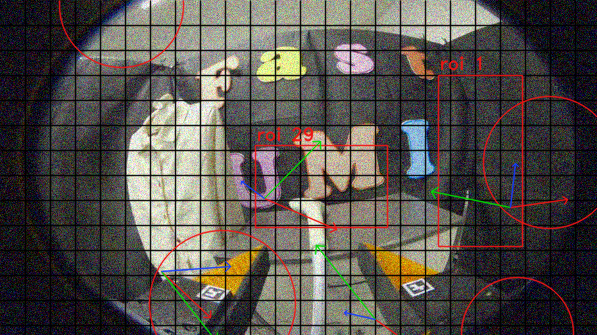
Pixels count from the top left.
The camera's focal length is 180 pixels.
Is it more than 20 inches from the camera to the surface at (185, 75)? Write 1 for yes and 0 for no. 1
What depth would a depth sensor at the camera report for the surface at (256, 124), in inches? 29.5 inches
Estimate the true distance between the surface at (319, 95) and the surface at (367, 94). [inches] 8.4 inches
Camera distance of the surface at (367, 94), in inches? 27.1 inches
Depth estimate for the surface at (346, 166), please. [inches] 28.4 inches
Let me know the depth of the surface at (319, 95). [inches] 28.0 inches
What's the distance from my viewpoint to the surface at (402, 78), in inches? 25.9 inches
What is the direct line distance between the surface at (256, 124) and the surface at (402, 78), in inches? 29.1 inches
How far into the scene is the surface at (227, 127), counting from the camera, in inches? 30.2 inches
